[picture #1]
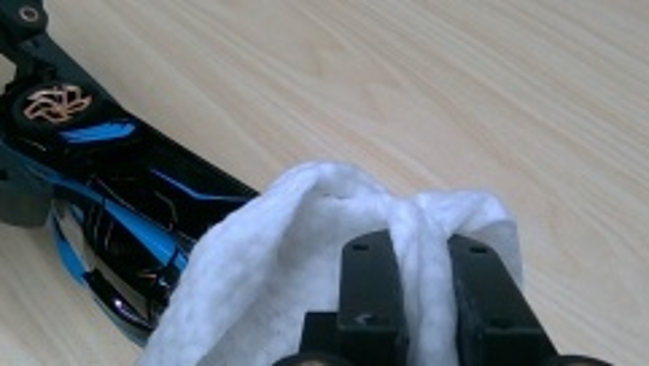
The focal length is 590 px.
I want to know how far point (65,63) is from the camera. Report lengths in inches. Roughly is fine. 7 in
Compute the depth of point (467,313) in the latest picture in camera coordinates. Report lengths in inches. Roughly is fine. 3 in
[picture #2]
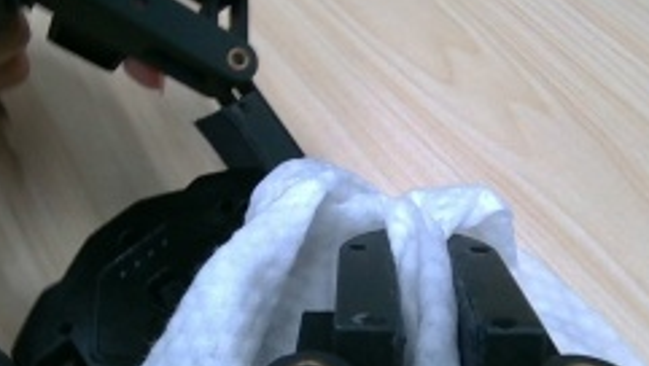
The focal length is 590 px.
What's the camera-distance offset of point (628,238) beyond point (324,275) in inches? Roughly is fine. 3 in
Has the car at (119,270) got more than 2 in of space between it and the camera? yes
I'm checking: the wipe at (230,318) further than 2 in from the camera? yes
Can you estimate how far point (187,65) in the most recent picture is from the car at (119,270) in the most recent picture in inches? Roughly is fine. 2 in
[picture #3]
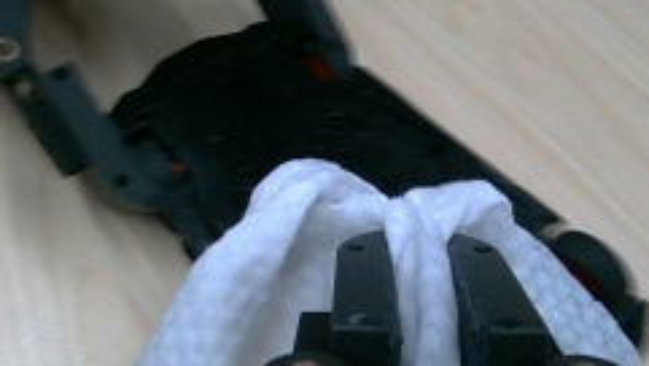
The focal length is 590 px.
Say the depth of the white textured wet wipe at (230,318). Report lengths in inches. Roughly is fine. 3 in
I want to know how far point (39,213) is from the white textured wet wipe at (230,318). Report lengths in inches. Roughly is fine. 4 in
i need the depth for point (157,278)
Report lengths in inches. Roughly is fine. 6 in
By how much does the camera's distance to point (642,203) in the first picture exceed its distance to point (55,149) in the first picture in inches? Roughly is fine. 2 in
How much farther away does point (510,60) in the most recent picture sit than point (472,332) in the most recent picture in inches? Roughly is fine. 7 in
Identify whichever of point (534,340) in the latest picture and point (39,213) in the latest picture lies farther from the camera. point (39,213) in the latest picture
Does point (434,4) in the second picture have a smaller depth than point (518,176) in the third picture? no
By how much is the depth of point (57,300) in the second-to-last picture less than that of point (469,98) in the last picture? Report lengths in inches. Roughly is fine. 4 in
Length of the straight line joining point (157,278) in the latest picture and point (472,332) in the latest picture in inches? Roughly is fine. 4 in
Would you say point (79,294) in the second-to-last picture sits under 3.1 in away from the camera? no
